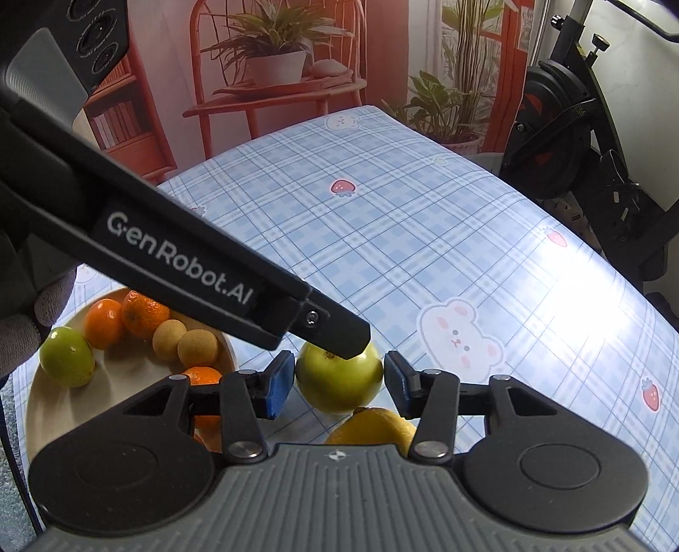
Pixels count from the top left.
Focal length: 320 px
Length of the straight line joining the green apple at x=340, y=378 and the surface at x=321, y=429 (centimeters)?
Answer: Straight line: 6.0 cm.
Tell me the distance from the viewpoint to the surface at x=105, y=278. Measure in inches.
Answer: Depth: 10.0 in.
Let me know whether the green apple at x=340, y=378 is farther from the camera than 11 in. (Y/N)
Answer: N.
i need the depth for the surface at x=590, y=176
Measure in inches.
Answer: About 26.3 in from the camera.
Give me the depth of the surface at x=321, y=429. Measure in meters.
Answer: Roughly 0.169 m.
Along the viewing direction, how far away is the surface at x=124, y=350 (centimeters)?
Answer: It's 19.8 cm away.
